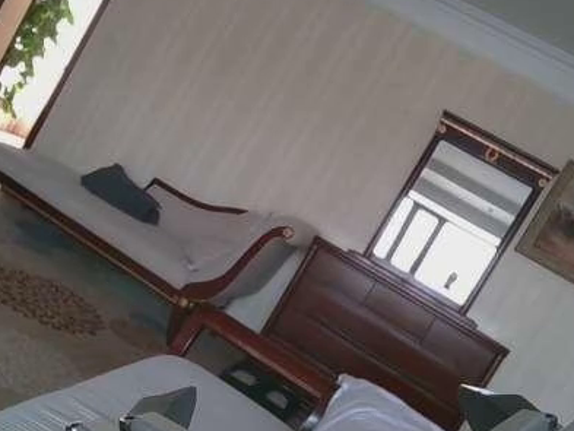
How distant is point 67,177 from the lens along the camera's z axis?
136.51 inches

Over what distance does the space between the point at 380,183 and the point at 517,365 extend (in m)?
1.32

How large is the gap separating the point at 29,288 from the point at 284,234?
1.19m

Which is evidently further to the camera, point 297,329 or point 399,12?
point 399,12

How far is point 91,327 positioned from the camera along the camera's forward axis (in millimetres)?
2541

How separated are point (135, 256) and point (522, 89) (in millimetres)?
2360

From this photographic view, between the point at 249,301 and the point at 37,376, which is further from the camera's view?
the point at 249,301

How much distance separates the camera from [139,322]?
9.623ft

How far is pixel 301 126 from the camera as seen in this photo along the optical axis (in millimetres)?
3604

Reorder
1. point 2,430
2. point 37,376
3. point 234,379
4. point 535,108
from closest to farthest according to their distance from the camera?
point 2,430 → point 37,376 → point 234,379 → point 535,108

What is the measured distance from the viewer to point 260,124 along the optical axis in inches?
143.90

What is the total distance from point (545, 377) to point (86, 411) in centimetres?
289.3

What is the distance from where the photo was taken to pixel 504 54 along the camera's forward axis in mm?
3401

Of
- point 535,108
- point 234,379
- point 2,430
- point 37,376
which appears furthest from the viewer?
point 535,108

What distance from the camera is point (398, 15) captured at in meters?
3.55

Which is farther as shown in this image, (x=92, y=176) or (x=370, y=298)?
(x=92, y=176)

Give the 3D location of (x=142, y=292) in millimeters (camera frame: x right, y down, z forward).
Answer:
(-862, 465, 3432)

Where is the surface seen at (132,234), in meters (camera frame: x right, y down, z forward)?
(-0.813, 0.104, 3.052)

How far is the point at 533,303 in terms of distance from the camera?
10.598 feet

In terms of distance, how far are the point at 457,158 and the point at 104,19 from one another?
96.39 inches

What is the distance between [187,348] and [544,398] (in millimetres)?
2442

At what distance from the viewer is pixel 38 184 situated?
10.410 feet

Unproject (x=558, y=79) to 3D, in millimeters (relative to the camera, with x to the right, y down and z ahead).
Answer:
(1545, -769, 3323)
